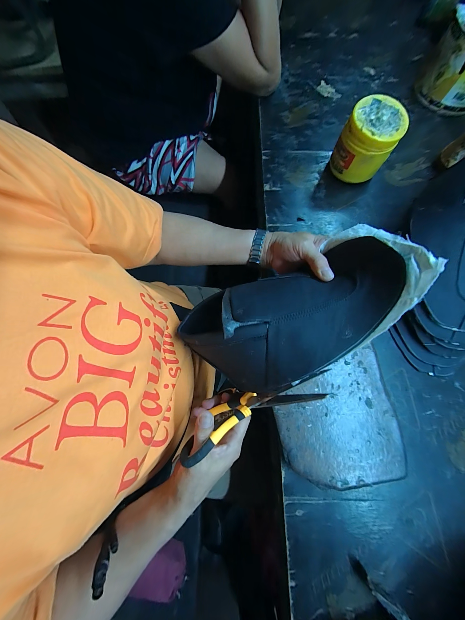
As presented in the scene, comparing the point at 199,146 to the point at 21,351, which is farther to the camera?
the point at 199,146

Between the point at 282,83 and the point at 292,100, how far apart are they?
0.058m

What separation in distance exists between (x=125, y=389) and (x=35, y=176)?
186 millimetres

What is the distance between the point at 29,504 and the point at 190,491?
145 mm

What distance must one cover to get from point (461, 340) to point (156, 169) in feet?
2.557

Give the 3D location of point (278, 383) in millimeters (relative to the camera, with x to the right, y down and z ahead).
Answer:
(46, 74, 212)

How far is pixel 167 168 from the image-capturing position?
60.4cm

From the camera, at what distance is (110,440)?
18.5cm

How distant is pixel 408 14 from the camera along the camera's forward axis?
0.523 metres

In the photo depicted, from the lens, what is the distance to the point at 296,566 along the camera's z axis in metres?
0.277

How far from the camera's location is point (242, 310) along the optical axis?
24.0cm

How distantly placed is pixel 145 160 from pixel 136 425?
686 millimetres

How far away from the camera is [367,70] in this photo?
493mm

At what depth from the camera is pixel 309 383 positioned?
31.3 centimetres

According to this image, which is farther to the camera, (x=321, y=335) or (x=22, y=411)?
(x=321, y=335)

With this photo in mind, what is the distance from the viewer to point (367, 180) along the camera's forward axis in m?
0.410

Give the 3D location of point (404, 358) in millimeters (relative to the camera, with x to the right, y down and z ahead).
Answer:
(277, 79, 340)

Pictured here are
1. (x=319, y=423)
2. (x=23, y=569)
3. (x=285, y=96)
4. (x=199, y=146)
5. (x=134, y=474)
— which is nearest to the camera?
(x=23, y=569)

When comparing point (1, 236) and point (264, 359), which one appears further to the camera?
point (264, 359)

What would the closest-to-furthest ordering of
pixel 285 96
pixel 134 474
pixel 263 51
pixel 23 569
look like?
pixel 23 569
pixel 134 474
pixel 263 51
pixel 285 96

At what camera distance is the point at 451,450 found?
0.312m

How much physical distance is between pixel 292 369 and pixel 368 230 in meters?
0.187

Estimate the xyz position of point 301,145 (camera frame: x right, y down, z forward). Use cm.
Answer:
(14.7, -35.2, 45.0)
